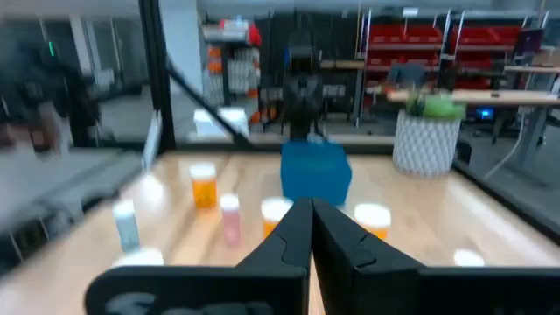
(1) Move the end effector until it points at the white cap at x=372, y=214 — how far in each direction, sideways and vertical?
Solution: right by 0.101 metres, down by 0.132 metres
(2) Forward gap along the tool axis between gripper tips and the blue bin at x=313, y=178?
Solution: 0.337 metres
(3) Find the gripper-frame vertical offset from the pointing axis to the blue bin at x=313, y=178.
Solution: down by 0.141 metres
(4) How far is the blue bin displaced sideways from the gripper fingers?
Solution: right by 0.042 metres
